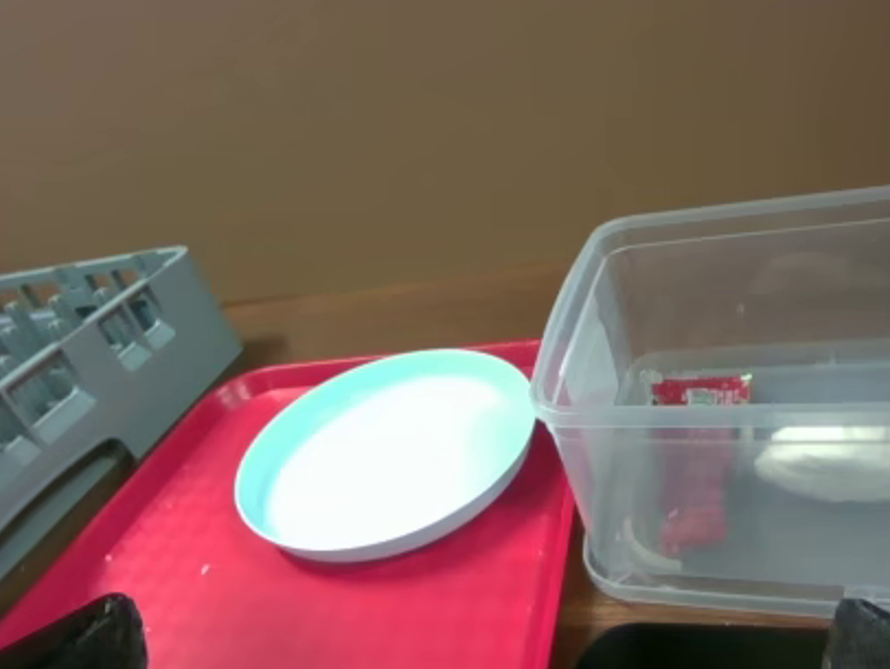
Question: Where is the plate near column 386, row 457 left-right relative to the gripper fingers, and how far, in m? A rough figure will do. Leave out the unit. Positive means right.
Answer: -0.06

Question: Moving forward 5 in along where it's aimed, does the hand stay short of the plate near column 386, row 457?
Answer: Yes.

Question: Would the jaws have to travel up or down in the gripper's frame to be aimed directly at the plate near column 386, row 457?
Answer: down

